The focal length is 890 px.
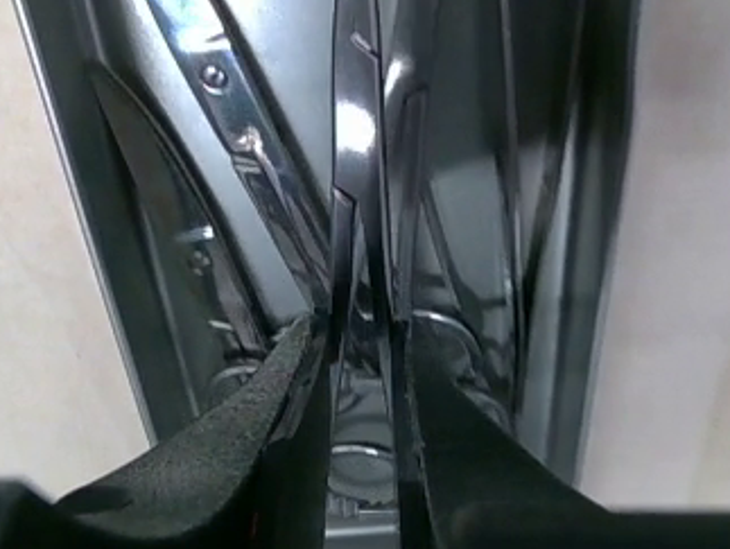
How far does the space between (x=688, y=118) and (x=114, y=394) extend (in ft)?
0.46

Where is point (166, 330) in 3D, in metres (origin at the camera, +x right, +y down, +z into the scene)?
(-0.042, 0.012, 0.188)

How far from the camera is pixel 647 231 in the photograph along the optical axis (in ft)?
0.59

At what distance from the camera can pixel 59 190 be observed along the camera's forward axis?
6.75 inches

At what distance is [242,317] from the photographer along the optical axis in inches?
7.42

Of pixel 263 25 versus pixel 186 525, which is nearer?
pixel 186 525

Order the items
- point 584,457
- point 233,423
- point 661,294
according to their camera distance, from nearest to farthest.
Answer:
1. point 233,423
2. point 661,294
3. point 584,457

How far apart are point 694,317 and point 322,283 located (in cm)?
8.5

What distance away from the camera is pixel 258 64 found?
155 mm

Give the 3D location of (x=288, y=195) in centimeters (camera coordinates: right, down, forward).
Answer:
(-1.5, -1.5, 17.2)

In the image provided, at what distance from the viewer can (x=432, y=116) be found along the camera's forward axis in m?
0.16

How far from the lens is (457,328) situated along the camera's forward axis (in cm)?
19.0

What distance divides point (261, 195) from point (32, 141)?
4.3cm

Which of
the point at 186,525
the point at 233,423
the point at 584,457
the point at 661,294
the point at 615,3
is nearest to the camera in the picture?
the point at 186,525

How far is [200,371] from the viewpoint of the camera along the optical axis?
0.20m

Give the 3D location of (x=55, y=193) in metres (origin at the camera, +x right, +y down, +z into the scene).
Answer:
(-0.060, -0.016, 0.172)

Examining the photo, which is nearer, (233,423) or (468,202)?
(233,423)

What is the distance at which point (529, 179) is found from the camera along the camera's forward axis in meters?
0.17

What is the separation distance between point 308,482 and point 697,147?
0.11m

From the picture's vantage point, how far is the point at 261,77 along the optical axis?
0.16m

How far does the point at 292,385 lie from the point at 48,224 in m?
0.09

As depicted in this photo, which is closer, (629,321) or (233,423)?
(233,423)

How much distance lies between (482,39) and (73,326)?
0.351ft
